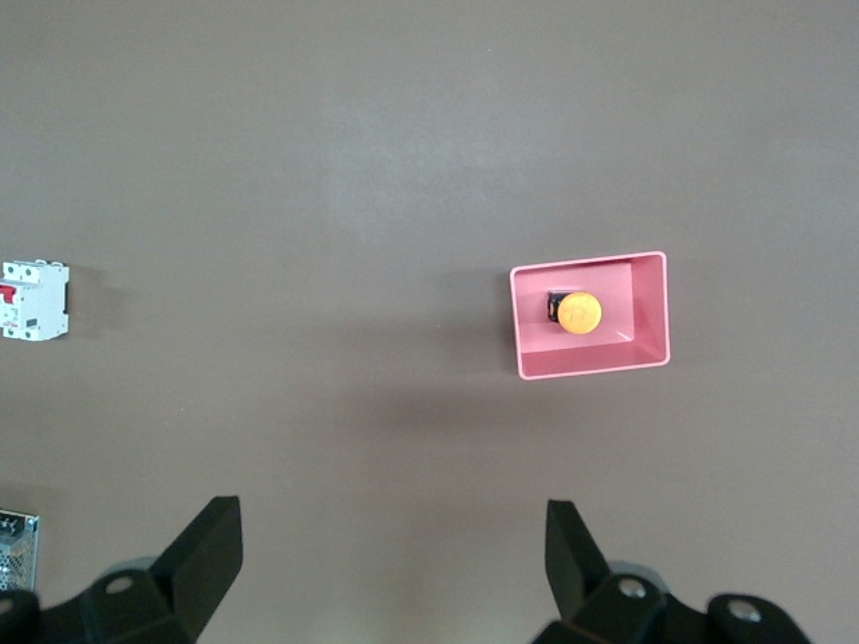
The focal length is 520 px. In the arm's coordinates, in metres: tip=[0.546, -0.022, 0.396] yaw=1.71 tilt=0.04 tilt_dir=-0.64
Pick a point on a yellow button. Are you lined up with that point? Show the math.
Yellow button: pixel (580, 311)
Going straight down, the gripper lands at: (430, 325)
Gap right in the picture ≈ 0.139 m
Gap up in the picture ≈ 0.023 m
Picture right, in the arm's axes = (cos(yaw), sin(yaw)) = (cos(1.71), sin(1.71)) = (-0.139, 0.990)
Picture up, in the arm's axes = (-sin(yaw), cos(yaw)) = (-0.990, -0.139)
Move = gap right * picture right + gap up * picture up = 0.139 * (-0.139, 0.990) + 0.023 * (-0.990, -0.139) = (-0.042, 0.134) m
Goal = tip + move = (0.546, -0.022) + (-0.042, 0.134) = (0.504, 0.112) m
Length of the move = sqrt((-0.042)^2 + 0.134^2) = 0.140 m
Lined up (within 0.02 m)? 0.140 >= 0.02, so no
